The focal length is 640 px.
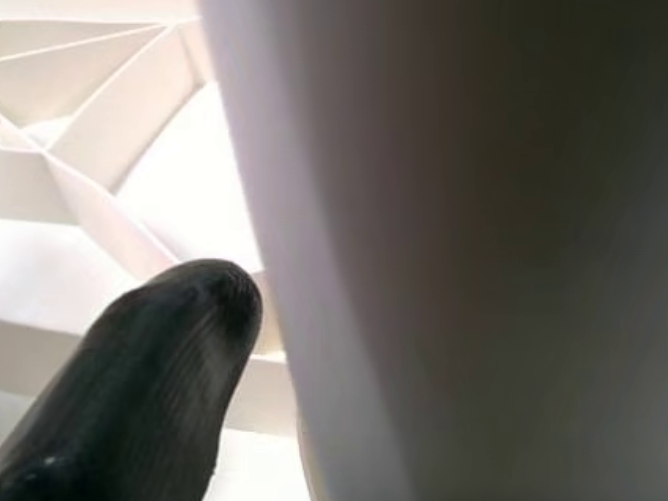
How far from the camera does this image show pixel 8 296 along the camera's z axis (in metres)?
0.197

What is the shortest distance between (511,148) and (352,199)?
0.028 metres

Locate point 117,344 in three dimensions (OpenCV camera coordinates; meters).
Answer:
(-0.024, 0.010, 0.073)

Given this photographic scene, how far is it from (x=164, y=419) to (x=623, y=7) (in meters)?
0.057

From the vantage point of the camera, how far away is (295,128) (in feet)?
0.314

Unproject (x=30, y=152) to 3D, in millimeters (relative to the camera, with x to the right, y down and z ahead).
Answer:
(-100, -33, 215)

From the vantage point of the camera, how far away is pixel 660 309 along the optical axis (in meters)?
0.062

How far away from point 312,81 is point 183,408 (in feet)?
0.138

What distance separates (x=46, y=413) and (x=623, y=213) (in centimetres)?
5.8

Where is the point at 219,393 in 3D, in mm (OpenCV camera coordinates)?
(-14, 17, 81)

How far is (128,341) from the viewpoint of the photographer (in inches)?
2.88

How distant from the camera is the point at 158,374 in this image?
0.071 metres

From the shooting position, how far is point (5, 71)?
10.10 inches

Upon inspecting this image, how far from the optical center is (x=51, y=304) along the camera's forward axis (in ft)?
0.638

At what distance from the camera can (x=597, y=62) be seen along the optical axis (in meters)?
0.047

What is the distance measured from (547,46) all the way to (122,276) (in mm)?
181

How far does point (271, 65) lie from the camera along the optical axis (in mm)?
100

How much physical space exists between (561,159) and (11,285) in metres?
0.190
